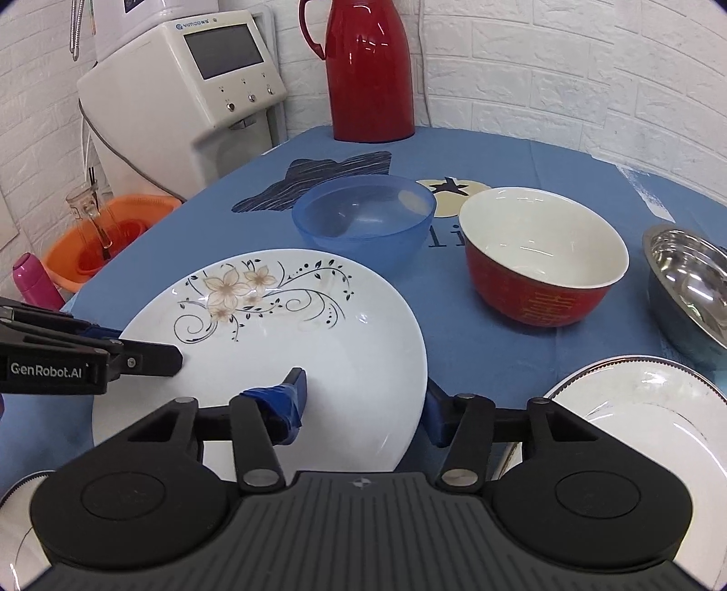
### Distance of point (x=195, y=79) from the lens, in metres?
Roughly 0.403 m.

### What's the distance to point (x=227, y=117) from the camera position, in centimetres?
Roughly 46.6 cm.

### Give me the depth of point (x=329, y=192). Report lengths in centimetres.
Roughly 26.3 cm.

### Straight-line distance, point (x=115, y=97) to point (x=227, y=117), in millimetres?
Roughly 290 mm.

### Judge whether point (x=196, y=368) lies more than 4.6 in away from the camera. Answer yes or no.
Yes.

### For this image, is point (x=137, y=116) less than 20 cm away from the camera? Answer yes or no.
No.

